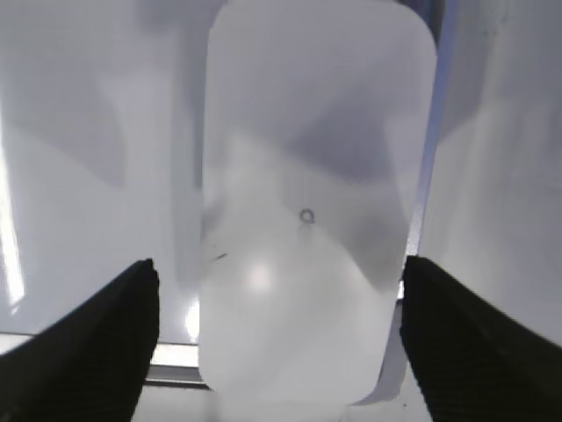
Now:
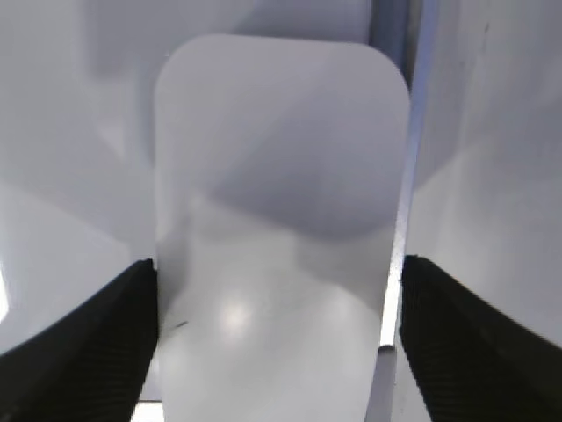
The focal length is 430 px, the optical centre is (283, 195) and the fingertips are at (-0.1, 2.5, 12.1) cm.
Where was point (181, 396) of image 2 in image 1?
[212, 337]
